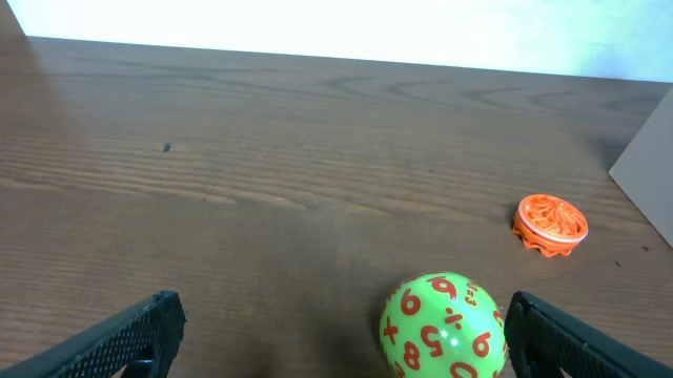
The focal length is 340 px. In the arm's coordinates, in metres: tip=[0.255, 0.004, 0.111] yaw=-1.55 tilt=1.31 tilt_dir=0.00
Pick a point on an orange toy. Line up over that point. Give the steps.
Orange toy: pixel (550, 227)
Spot straight below the gripper: below the image
Gap right in the image ≈ 0.170 m
Gap up in the image ≈ 0.129 m
Image right, in the arm's axes = (cos(yaw), sin(yaw)) = (cos(-1.55), sin(-1.55)) = (0.021, -1.000)
Image up, in the arm's axes = (-sin(yaw), cos(yaw)) = (1.000, 0.021)
Move = gap right × image right + gap up × image up = 0.170 × (0.021, -1.000) + 0.129 × (1.000, 0.021) = (0.133, -0.167) m
Goal = tip + move = (0.255, 0.004) + (0.133, -0.167) = (0.388, -0.163) m
Length of the move = √(0.133² + (-0.167)²) = 0.213 m
Lined up before the move (within 0.02 m)? 0.213 ≥ 0.02, so no
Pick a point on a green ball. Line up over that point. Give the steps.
Green ball: pixel (443, 320)
Spot straight below the gripper: below the image
Gap right in the image ≈ 0.053 m
Gap up in the image ≈ 0.029 m
Image right, in the arm's axes = (cos(yaw), sin(yaw)) = (cos(-1.55), sin(-1.55)) = (0.021, -1.000)
Image up, in the arm's axes = (-sin(yaw), cos(yaw)) = (1.000, 0.021)
Move = gap right × image right + gap up × image up = 0.053 × (0.021, -1.000) + 0.029 × (1.000, 0.021) = (0.030, -0.052) m
Goal = tip + move = (0.255, 0.004) + (0.030, -0.052) = (0.285, -0.048) m
Length of the move = √(0.030² + (-0.052)²) = 0.060 m
Lined up before the move (within 0.02 m)? 0.060 ≥ 0.02, so no
